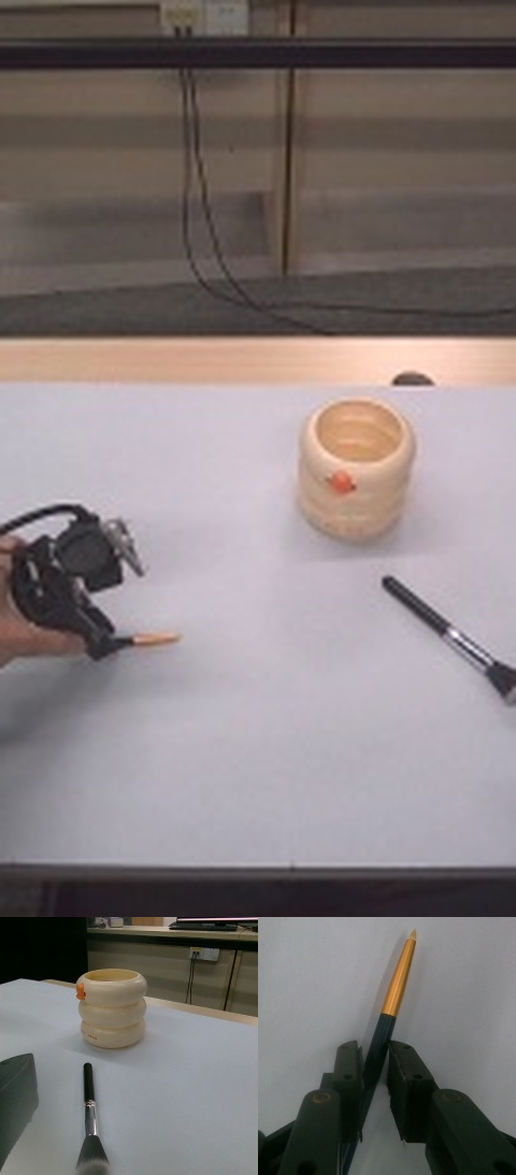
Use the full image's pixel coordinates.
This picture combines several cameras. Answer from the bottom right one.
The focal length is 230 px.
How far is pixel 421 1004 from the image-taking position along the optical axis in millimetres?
116

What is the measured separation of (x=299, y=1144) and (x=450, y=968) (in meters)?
0.10

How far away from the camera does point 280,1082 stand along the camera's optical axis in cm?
10.5

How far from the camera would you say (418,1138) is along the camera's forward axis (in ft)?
0.25

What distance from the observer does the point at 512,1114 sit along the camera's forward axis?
12.9cm

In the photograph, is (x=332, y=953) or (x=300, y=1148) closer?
(x=300, y=1148)

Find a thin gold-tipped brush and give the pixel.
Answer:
[398, 987]

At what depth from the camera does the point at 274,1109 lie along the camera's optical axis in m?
0.10

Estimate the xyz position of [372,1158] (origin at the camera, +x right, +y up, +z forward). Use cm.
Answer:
(-0.7, -5.6, 11.6)

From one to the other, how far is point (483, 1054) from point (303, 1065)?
0.290 feet

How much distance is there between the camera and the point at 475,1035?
122 millimetres

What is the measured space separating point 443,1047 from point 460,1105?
0.184ft

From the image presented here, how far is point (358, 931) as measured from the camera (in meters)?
0.11

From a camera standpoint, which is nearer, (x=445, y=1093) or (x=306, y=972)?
(x=445, y=1093)

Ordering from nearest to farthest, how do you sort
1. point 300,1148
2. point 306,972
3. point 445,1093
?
point 300,1148
point 445,1093
point 306,972

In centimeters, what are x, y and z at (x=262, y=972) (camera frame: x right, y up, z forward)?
(-5.8, 3.4, 10.1)

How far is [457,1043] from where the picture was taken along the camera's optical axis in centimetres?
12.1

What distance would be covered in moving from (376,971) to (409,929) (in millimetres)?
25
